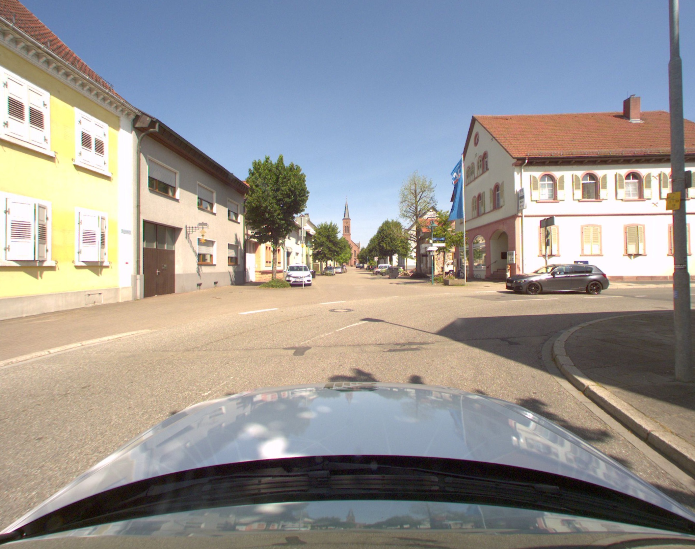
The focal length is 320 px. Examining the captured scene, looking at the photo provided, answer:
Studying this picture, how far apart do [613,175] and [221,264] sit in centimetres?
2673

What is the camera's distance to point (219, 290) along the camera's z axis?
17.1 meters

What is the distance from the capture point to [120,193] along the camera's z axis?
456 inches

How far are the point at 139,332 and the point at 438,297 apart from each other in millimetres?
10888

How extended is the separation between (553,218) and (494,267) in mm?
5884

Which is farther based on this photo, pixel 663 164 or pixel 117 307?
pixel 663 164

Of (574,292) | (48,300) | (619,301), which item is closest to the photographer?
(48,300)

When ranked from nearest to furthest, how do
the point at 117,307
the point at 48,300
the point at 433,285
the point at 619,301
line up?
the point at 48,300 → the point at 117,307 → the point at 619,301 → the point at 433,285

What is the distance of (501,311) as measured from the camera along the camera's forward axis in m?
9.82

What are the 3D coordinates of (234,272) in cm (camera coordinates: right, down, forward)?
(-786, -19, 2211)

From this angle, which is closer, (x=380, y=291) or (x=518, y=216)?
(x=380, y=291)

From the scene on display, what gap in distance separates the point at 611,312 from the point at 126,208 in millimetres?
16595

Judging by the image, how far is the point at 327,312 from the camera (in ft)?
31.7

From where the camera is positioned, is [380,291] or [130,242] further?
[380,291]

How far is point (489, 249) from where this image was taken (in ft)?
86.2

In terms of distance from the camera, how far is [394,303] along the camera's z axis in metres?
11.8

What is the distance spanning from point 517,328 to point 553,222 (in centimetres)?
1464

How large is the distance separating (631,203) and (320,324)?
2474 centimetres

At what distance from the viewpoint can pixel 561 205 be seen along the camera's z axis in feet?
70.8

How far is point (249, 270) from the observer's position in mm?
26639

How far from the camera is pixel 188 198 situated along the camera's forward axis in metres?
16.0

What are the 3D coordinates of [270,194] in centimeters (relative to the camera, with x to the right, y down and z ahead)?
(-443, -454, 1815)

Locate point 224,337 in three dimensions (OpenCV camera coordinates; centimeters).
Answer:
(-248, 125, 648)
